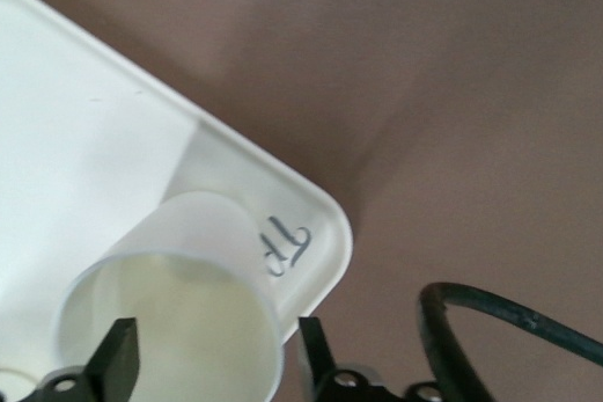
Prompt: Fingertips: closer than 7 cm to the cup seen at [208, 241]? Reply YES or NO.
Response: YES

